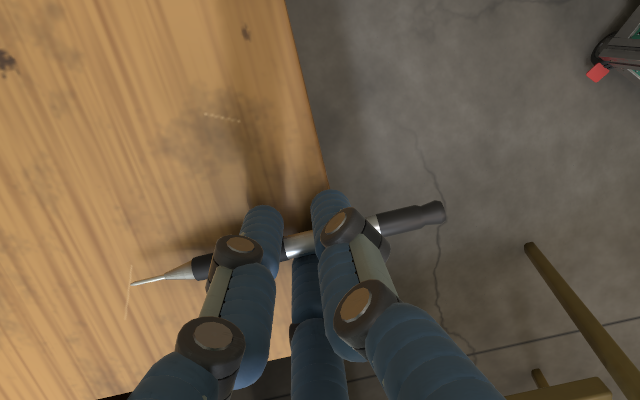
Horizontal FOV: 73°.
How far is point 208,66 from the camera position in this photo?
158 mm

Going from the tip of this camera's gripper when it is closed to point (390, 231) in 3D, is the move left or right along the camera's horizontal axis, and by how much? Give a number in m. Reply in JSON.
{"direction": "right", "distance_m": 0.034}

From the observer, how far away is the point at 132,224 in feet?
0.589

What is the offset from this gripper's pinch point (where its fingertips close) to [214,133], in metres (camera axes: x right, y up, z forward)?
(-0.034, 0.043, 0.001)

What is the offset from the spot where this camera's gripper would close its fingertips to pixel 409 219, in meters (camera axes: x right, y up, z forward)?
(0.041, 0.010, 0.003)

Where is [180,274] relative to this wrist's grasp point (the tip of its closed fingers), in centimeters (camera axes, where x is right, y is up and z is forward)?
(-4.9, -1.3, 0.9)

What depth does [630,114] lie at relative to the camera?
3.131 feet

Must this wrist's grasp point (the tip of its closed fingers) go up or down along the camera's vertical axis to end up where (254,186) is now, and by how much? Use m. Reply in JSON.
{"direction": "up", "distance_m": 0.023}

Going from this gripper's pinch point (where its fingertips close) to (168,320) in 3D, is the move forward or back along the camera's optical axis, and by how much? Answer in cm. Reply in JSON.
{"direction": "forward", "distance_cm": 3.2}

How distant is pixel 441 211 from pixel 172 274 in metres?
0.110

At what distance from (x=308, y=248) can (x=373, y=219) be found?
2.8 centimetres

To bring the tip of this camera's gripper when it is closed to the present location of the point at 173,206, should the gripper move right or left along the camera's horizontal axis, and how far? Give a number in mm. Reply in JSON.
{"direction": "left", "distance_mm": 53}

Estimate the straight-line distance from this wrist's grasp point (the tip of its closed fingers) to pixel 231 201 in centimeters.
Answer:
3.6

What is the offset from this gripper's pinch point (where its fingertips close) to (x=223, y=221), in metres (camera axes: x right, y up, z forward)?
(-0.033, 0.008, 0.015)

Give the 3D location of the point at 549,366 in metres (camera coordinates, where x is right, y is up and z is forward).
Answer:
(0.642, -0.466, 1.218)

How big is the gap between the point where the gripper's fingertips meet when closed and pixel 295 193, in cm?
2.4

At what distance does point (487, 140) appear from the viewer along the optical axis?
3.147 ft

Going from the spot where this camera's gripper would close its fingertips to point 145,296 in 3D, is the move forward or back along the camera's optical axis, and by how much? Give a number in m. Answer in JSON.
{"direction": "forward", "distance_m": 0.027}

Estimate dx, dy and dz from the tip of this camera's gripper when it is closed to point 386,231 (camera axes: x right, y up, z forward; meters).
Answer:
(0.033, 0.005, 0.004)
